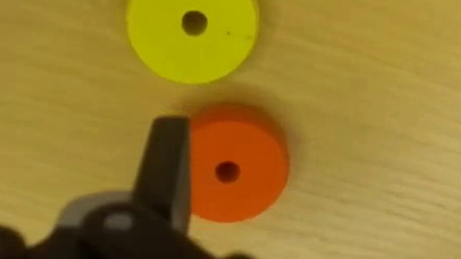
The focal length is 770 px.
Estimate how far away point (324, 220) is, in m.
0.245
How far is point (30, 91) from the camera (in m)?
0.225
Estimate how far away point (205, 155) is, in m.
0.223
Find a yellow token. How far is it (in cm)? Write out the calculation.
Location: (191, 18)
Opposite edges: (127, 19), (258, 19)
Size in pixels = 258 - 127 = 131 px
Physical size ~ 3.6 cm
Depth = focal length * physical size / size in pixels = 770 * 3.6 / 131 = 21.2 cm
